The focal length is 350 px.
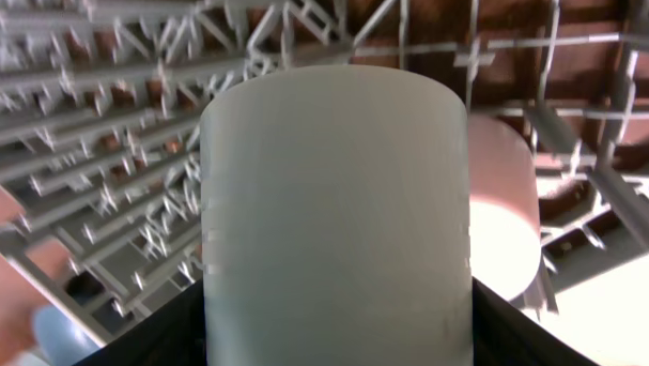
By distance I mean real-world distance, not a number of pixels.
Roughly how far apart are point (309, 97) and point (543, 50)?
0.579 ft

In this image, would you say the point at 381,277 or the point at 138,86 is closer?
the point at 381,277

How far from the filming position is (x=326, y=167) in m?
0.07

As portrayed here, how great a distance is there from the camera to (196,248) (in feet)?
1.11

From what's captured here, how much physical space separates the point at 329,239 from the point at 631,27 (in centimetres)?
19.7

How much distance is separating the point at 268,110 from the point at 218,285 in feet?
0.13

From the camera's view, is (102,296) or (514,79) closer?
(514,79)

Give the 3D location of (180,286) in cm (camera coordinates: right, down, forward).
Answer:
(-15.9, 11.4, 38.5)

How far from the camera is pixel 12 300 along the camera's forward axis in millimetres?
579

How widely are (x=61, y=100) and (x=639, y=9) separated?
432 millimetres

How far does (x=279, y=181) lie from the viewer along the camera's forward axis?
2.67 inches

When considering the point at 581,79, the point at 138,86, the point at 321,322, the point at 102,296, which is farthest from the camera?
the point at 102,296

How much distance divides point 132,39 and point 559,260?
1.138ft

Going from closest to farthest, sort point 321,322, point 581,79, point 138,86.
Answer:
point 321,322 → point 581,79 → point 138,86

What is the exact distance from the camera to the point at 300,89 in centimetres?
6.8

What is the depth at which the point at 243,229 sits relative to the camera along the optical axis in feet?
0.23

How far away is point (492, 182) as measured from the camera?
0.447 ft

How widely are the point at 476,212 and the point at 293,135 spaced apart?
9.2 cm

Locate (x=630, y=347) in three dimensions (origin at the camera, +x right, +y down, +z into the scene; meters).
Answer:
(0.214, 0.115, 0.240)

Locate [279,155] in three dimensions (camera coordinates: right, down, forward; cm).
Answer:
(-0.9, -0.5, 6.8)

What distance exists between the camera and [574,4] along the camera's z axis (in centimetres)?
17.6

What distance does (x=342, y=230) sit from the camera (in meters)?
0.07
